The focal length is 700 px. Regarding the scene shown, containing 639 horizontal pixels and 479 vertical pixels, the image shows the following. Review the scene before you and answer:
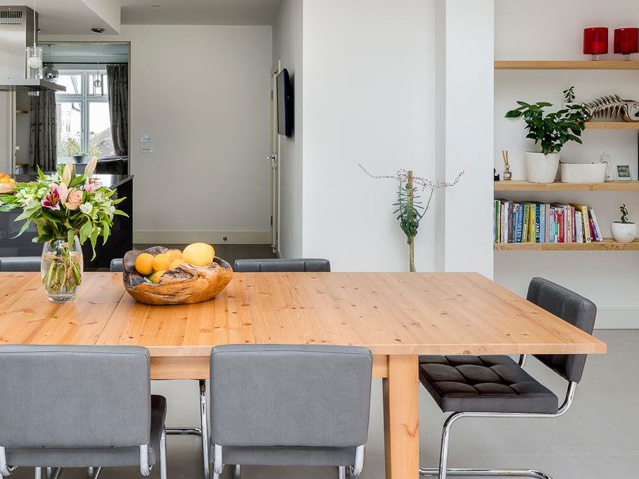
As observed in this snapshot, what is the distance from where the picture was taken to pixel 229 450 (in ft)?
6.76

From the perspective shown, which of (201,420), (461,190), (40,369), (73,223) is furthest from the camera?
(461,190)

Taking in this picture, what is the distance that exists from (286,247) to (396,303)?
12.1 ft

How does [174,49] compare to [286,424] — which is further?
[174,49]

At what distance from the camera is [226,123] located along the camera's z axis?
336 inches

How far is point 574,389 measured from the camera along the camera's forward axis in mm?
2514

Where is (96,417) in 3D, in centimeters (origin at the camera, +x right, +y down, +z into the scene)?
(-61, 49, 190)

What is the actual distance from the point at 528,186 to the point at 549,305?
7.10 feet

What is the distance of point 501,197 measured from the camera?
17.3ft

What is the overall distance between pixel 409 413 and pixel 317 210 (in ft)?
9.79

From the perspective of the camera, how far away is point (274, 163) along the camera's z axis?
304 inches

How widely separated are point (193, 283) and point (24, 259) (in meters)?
1.29

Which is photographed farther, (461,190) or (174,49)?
(174,49)

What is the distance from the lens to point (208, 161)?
8573 mm

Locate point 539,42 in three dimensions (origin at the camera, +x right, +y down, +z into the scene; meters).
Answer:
(1.55, -1.40, 5.09)

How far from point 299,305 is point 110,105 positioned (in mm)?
7111

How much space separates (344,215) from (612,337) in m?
2.02

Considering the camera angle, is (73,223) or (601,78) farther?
(601,78)

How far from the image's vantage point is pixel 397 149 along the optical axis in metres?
5.07

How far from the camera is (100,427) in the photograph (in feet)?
6.29

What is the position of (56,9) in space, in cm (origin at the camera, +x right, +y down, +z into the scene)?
(-215, -188, 545)

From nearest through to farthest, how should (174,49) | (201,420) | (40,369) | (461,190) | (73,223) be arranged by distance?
(40,369), (73,223), (201,420), (461,190), (174,49)

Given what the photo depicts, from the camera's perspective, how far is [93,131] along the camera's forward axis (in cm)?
886
